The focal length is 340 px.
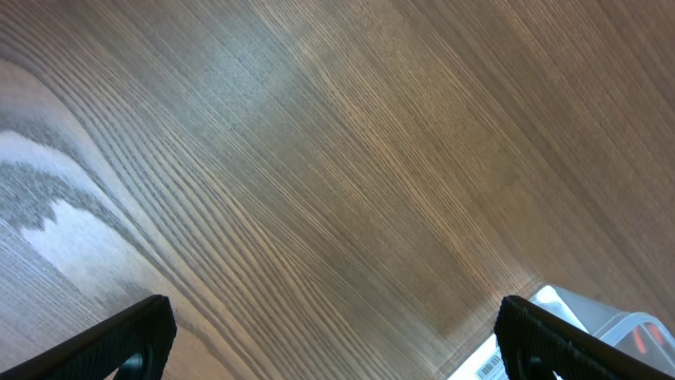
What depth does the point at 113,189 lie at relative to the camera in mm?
284

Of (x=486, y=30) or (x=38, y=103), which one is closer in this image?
(x=38, y=103)

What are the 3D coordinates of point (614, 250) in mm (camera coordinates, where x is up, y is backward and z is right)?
(-64, -364, 296)

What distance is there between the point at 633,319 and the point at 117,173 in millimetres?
421

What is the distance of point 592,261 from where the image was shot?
0.36m

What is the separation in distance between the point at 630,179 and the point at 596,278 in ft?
0.36

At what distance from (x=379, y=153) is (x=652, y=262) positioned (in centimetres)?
33.3

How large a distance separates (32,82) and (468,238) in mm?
400

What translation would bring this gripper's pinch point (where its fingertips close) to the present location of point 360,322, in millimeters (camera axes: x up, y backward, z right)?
(-92, -232, 21)

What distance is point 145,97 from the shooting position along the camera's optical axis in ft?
0.92

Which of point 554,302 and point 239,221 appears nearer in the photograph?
point 239,221

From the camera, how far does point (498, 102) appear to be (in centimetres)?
32.9

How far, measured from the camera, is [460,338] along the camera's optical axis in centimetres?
34.5

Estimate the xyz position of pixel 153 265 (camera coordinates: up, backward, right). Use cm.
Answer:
(-6.4, -29.4, -16.0)

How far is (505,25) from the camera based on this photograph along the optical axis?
32.4cm

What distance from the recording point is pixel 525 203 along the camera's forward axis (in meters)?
0.34

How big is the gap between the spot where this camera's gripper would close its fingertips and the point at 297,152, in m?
0.22

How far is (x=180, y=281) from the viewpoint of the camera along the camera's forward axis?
29.9 cm

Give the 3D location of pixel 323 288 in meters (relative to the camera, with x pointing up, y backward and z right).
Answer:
(-0.091, -0.319, -0.014)

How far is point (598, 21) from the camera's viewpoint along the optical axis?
0.34 m

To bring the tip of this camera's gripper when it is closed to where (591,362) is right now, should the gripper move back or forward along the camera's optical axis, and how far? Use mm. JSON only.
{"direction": "back", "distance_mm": 34}

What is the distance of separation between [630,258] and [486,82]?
9.92 inches

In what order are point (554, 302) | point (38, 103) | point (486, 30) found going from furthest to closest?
point (554, 302), point (486, 30), point (38, 103)

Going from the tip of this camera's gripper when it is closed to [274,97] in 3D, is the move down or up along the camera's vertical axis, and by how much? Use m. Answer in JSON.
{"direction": "up", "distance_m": 0.115}

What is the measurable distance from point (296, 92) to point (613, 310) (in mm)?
325

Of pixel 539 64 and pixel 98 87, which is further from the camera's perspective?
pixel 539 64

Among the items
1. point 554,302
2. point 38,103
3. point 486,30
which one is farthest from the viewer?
point 554,302
